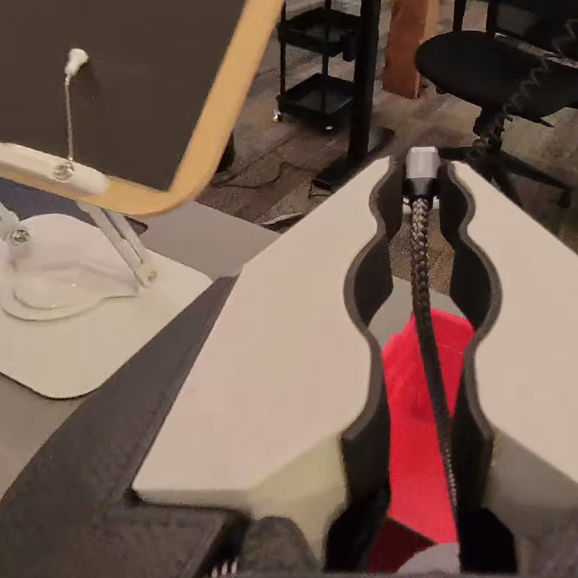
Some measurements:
extra depth of the white stand at x=48, y=306 over the spot at pixel x=311, y=568 (mm):
491
the spot at pixel x=324, y=283/the spot at pixel x=281, y=216 closer to camera:
spot at pixel x=324, y=283
point-to-point distance the white stand at x=48, y=306–the spot at pixel x=399, y=237 (mm):
966
measured distance the spot at pixel x=324, y=283 to the spot at pixel x=188, y=190 (mm):
308
viewer distance to the spot at pixel x=209, y=334 (mm):
90
camera range to the spot at pixel x=517, y=19 (mm):
1778
true distance the spot at pixel x=517, y=19 to the spot at pixel x=311, y=568 (mm):
2129
distance camera to the spot at pixel x=188, y=190 (mm):
389
